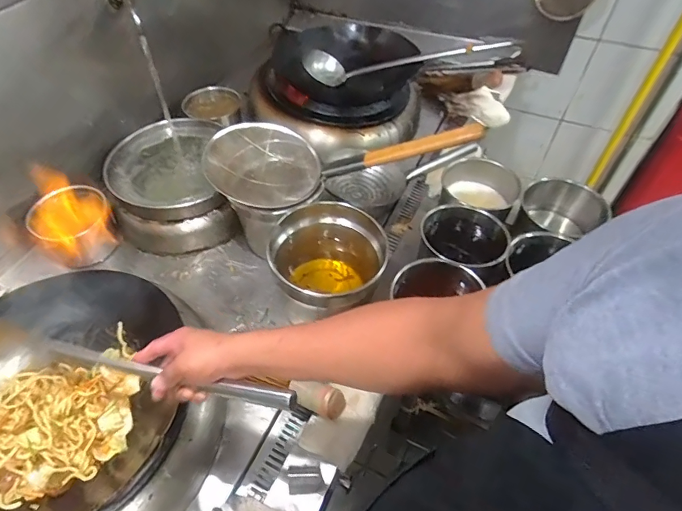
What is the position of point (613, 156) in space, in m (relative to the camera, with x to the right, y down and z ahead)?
(0.942, -0.346, 1.586)

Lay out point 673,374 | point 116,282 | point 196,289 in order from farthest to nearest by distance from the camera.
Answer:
point 196,289 → point 116,282 → point 673,374

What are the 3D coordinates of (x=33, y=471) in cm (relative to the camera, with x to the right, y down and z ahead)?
(-45.1, 31.6, 62.8)

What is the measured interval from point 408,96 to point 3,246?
1173mm

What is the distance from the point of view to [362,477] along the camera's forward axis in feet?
2.928

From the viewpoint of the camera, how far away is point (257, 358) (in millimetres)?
540

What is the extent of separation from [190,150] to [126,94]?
0.314m

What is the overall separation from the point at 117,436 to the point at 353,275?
53.9 cm

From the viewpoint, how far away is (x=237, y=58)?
174.3cm

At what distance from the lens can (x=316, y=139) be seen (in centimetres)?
128.0

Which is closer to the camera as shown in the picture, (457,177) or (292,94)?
(457,177)

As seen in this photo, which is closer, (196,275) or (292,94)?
(196,275)

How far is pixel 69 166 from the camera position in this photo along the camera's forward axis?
1.052m

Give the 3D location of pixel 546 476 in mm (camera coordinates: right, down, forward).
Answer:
(108, 117, 245)

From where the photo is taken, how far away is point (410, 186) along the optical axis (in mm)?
1223

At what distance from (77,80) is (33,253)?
1.476ft

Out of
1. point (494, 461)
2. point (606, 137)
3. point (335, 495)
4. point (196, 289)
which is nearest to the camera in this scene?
point (494, 461)

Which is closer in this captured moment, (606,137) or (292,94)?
(292,94)

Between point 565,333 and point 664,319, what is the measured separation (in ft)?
0.171

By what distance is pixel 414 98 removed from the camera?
1.388 m

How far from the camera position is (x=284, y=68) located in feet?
3.985

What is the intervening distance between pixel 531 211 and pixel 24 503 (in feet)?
3.581

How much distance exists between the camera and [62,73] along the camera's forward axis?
3.338 feet
